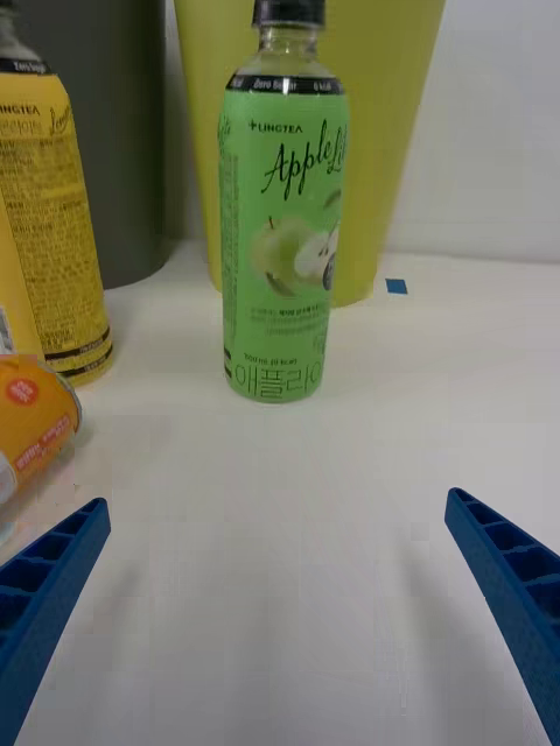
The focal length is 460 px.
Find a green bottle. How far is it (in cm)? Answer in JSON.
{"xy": [282, 222], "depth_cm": 21.5}
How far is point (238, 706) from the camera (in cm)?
14.3
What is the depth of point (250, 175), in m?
0.206
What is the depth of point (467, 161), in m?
0.473
